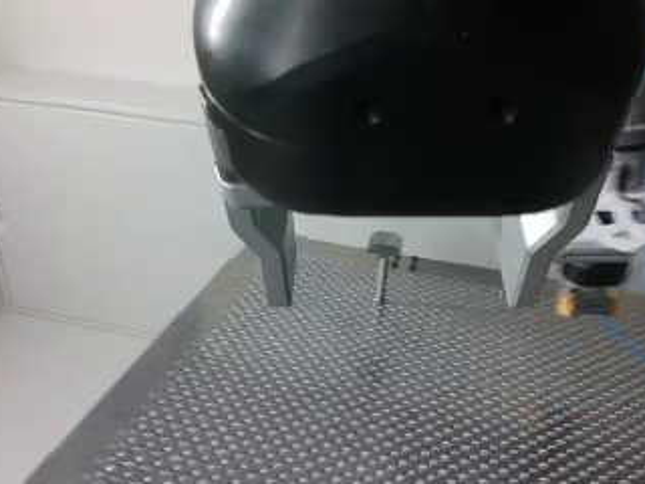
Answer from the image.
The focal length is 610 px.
Give me the depth of the point at (567,335).
Answer: ~82.5 cm
how far is it the point at (472,245) to the point at (226,309)
Answer: ~79.2 cm
farther from camera: the point at (226,309) or the point at (188,370)?
Answer: The point at (226,309)
From the camera's point of view, is the point at (335,295) or the point at (176,277) farther away?
Answer: The point at (176,277)
Is the point at (472,245) or is the point at (633,214) the farther one from the camera?
Answer: The point at (472,245)
